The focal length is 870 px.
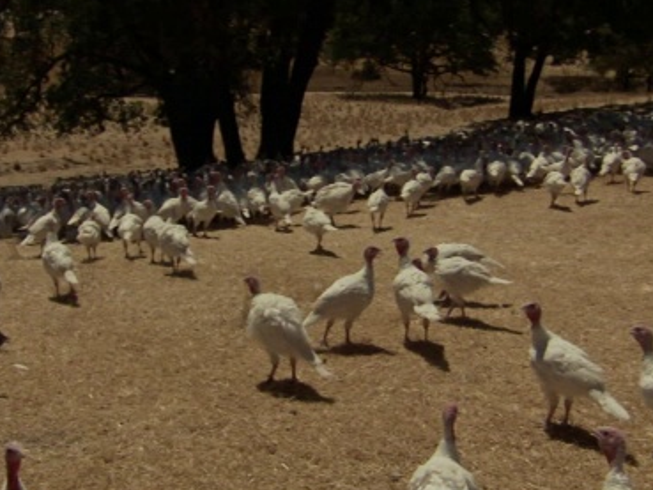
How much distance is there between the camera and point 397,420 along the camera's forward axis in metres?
7.68

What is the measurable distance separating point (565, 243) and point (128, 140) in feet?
77.7

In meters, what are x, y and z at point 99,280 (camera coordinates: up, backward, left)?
(-0.49, -11.84, 3.13)

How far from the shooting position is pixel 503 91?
187ft

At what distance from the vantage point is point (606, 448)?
569cm

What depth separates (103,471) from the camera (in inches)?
260

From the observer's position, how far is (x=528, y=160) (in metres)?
18.5

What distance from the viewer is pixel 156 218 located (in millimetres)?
12857

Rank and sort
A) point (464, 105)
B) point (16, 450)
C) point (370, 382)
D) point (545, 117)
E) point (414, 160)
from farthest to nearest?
point (464, 105)
point (545, 117)
point (414, 160)
point (370, 382)
point (16, 450)

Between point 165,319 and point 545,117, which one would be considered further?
point 545,117

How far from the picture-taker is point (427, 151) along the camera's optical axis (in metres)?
18.9

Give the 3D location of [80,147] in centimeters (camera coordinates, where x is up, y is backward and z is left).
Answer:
(376, -3298, 947)

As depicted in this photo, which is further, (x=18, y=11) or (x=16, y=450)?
(x=18, y=11)

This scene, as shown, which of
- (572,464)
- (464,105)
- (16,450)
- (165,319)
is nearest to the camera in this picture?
(16,450)

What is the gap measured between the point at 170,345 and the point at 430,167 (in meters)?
9.78

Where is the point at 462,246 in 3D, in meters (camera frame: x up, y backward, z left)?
(-0.03, -11.20, -1.71)

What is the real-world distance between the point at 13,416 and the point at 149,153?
24.8m

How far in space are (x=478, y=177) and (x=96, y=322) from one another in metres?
9.45

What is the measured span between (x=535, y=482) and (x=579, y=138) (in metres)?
14.1

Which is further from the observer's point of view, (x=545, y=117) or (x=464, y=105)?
(x=464, y=105)

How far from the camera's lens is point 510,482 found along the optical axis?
684cm

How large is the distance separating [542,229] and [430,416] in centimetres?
772

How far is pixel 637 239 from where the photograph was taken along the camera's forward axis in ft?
45.9
